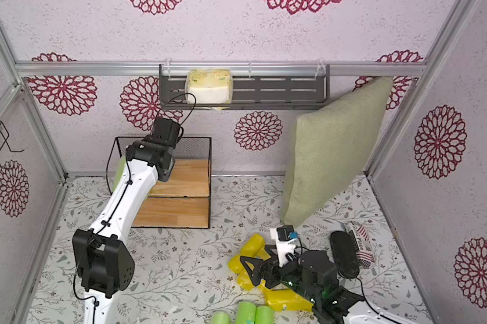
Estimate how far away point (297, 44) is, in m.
0.916
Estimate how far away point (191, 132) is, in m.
1.149
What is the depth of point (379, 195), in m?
1.241
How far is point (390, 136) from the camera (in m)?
1.123
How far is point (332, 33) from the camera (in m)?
0.889
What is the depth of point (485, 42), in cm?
77.5
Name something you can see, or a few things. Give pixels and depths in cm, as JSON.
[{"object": "green cushion pillow", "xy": [333, 140], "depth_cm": 85.9}, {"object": "black oval object", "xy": [347, 240], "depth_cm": 103.3}]
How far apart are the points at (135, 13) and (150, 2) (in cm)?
5.0
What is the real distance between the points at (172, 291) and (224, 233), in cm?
26.1
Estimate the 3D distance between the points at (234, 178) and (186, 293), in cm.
49.1
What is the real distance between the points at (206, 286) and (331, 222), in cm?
48.4
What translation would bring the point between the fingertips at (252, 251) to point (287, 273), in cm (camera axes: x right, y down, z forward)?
6.3, 3.5, -10.6
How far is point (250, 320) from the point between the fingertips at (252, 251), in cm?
18.0
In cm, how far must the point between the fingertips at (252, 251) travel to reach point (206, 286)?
20.0
